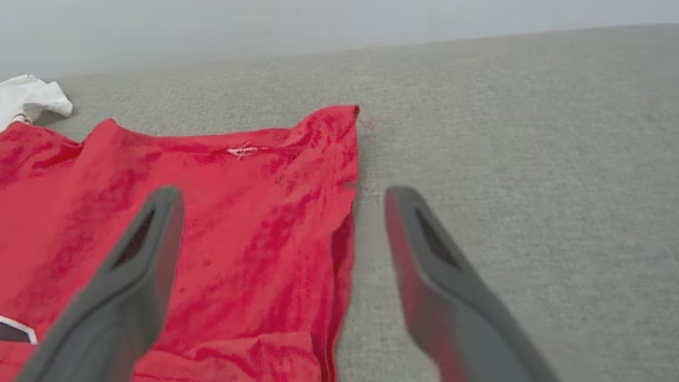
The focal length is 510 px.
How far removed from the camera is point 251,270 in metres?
0.24

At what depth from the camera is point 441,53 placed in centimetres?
41.2

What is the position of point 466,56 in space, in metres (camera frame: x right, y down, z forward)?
(0.098, -0.105, 0.402)

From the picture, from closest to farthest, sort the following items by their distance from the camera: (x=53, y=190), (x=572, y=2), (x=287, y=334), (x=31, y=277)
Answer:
1. (x=287, y=334)
2. (x=31, y=277)
3. (x=53, y=190)
4. (x=572, y=2)

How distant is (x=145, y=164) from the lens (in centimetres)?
30.3

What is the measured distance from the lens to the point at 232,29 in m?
0.60

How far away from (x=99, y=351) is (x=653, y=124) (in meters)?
0.33

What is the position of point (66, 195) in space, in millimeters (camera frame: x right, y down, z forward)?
(-156, 3, 275)

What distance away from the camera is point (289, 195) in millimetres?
268

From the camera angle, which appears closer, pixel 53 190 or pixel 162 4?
pixel 53 190

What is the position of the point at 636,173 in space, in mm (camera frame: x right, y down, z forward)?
(153, -9, 279)

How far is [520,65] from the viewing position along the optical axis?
0.38 meters

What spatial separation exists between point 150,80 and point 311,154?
0.21m

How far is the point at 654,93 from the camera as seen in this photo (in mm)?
336

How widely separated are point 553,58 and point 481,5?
0.22 meters

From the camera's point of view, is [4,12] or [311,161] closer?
[311,161]

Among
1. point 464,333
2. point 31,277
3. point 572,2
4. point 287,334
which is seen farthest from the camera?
point 572,2

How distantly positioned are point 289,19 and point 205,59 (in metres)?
0.12

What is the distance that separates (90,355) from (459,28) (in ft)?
1.94

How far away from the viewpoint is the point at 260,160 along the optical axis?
294mm

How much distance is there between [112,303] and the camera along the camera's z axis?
0.240ft

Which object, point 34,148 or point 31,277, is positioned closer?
point 31,277

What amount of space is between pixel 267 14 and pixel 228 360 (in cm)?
47.2
